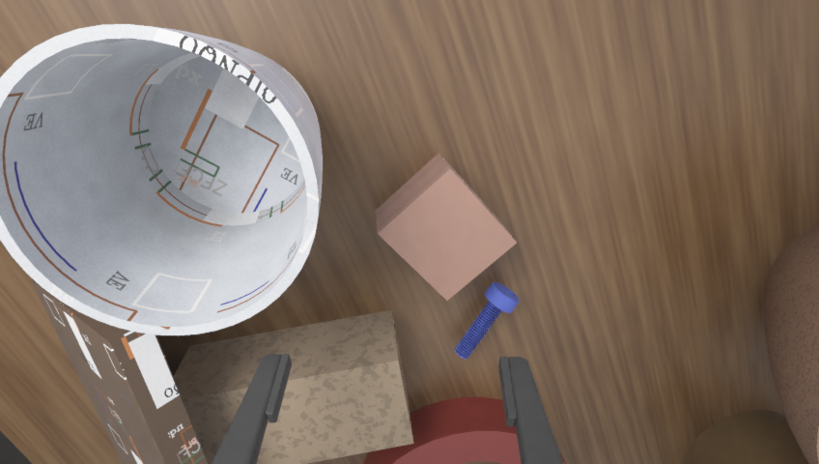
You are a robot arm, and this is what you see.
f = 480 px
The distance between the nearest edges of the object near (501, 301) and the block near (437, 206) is 0.8 inches.
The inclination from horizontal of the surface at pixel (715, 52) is 0 degrees.
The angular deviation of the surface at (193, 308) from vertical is 1 degree.
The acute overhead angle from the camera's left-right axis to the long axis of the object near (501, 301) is 59 degrees.
